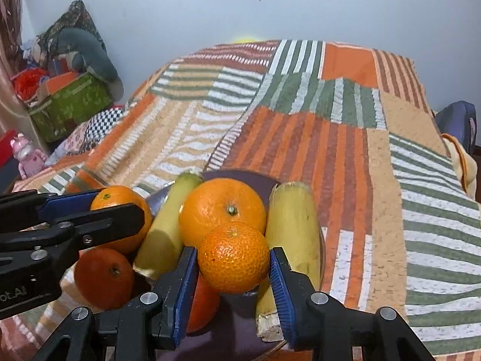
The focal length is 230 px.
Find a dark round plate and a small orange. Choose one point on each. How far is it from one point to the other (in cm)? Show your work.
Dark round plate: pixel (228, 344), depth ≈ 13.5 cm
Small orange: pixel (233, 253), depth ≈ 10.1 cm
Offset across the image ≈ 7.3 cm
Depth offset = 13.5 - 10.1 = 3.4 cm
Total distance = √(offset across the image² + depth offset²) = √(7.3² + 3.4²) = 8.1 cm
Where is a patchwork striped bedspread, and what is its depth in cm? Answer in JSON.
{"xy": [338, 118], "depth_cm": 29.7}
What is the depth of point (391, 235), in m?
0.169
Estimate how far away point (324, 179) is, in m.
0.230
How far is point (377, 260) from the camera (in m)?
0.157
